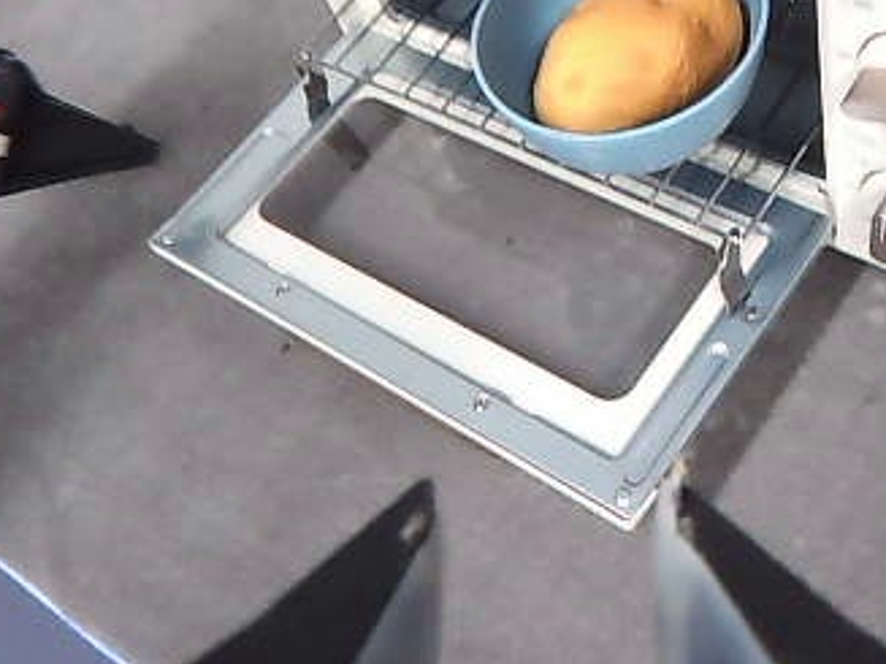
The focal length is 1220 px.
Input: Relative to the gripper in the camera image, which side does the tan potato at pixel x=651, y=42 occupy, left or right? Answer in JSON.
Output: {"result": "right"}
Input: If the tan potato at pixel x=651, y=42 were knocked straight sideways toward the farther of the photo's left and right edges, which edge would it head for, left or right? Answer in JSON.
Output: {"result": "left"}
